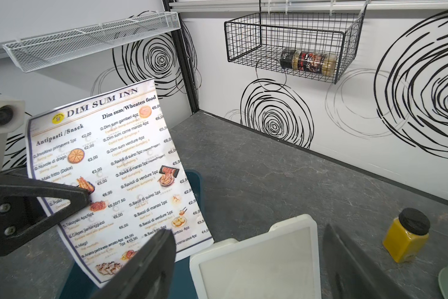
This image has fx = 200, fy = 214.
[request] For this image, determine the depth of the menu.
Options: 13.6 cm | 21.6 cm | 34.3 cm | 8.6 cm
[reply] 21.6 cm
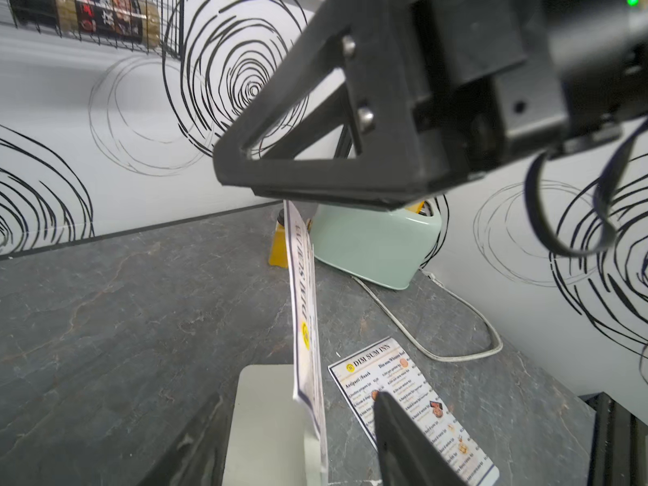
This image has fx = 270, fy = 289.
[request] For this image, determine the depth of the menu located at <380, 368>.
Options: 42.3 cm | 25.7 cm
[reply] 42.3 cm
